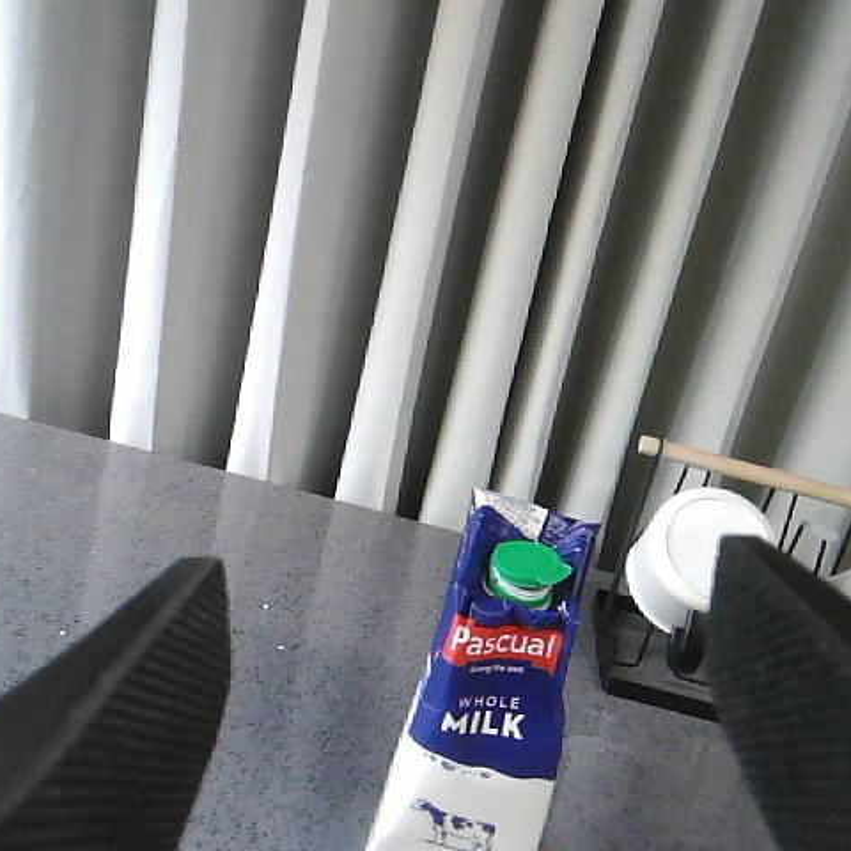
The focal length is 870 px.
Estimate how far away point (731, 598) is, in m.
0.105
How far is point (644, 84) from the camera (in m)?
0.719
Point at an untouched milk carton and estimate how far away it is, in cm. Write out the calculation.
Position in the image: (472, 775)
Endpoints: (426, 669), (563, 712)
Span in the image = √((563 − 426)² + (712 − 669)²) = 144 px
True span ≈ 6.2 cm
Distance = focal length × true span ÷ span in the image = 870 × 6.2 ÷ 144 = 37.5 cm
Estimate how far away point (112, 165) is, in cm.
80.2
